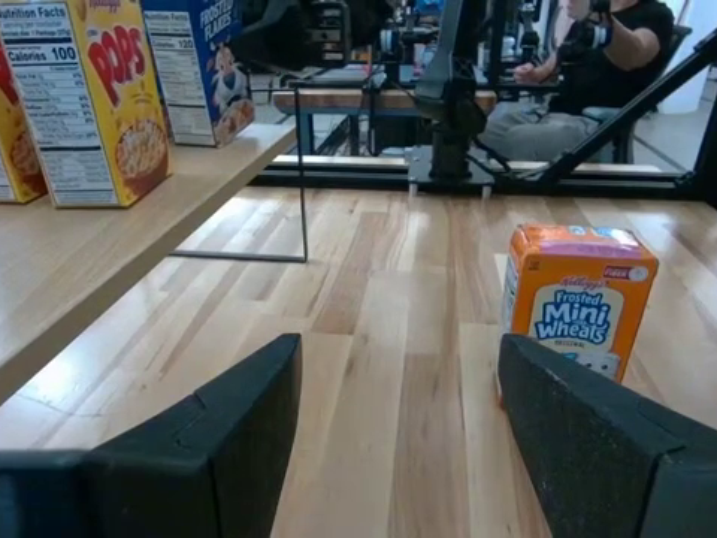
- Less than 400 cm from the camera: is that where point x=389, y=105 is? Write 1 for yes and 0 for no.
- 1
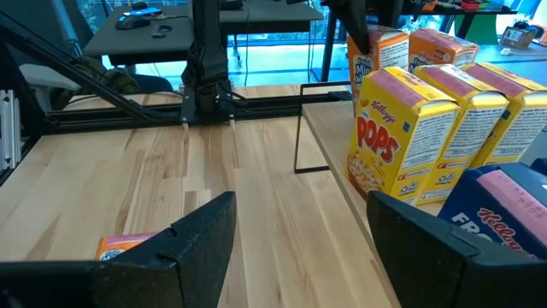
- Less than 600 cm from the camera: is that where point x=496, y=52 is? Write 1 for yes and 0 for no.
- 1
